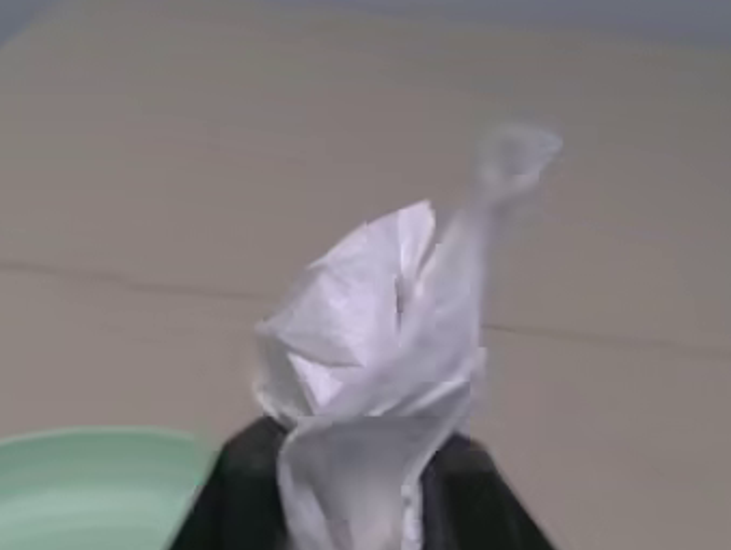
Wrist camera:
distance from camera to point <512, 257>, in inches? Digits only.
18.6
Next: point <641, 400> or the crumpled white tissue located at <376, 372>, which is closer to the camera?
crumpled white tissue located at <376, 372>
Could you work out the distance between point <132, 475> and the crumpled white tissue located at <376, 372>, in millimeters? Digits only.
178
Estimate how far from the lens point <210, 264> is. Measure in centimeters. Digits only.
42.4
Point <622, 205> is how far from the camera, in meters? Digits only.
0.553
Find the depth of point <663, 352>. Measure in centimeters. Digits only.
40.8
